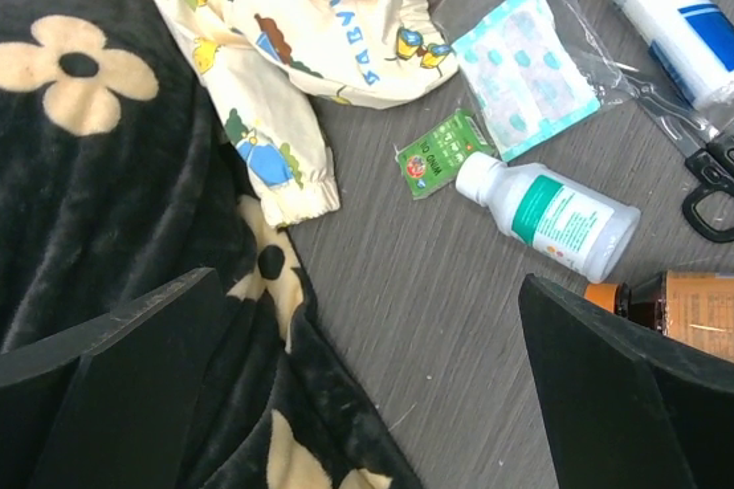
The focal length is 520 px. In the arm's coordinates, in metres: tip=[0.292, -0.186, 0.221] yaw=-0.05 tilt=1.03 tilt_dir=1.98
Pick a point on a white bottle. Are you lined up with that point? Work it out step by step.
White bottle: pixel (543, 210)
Where the gripper would land if lowered vertically: (549, 253)
Error right in the picture ≈ -0.001 m
Error up in the picture ≈ 0.023 m
Picture right, in the arm's axes = (cos(yaw), sin(yaw)) = (cos(-0.05), sin(-0.05)) = (0.999, -0.050)
Picture up, in the arm's axes = (-sin(yaw), cos(yaw)) = (0.050, 0.999)
Move = error right × picture right + error up × picture up = -0.001 × (0.999, -0.050) + 0.023 × (0.050, 0.999) = (0.000, 0.023) m
Goal = tip + move = (0.292, -0.186) + (0.000, 0.023) = (0.292, -0.163) m
Distance to move = √(0.000² + 0.023²) = 0.023 m
Lined up (within 0.02 m)? 0.023 ≥ 0.02, so no
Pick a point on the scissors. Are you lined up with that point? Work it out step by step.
Scissors: pixel (724, 166)
Where the gripper would land if lowered vertically: (549, 253)
Error right in the picture ≈ 0.079 m
Error up in the picture ≈ 0.046 m
Picture right, in the arm's axes = (cos(yaw), sin(yaw)) = (cos(-0.05), sin(-0.05)) = (0.999, -0.050)
Picture up, in the arm's axes = (-sin(yaw), cos(yaw)) = (0.050, 0.999)
Move = error right × picture right + error up × picture up = 0.079 × (0.999, -0.050) + 0.046 × (0.050, 0.999) = (0.081, 0.042) m
Goal = tip + move = (0.292, -0.186) + (0.081, 0.042) = (0.373, -0.144) m
Distance to move = √(0.081² + 0.042²) = 0.091 m
Lined up (within 0.02 m)? 0.091 ≥ 0.02, so no
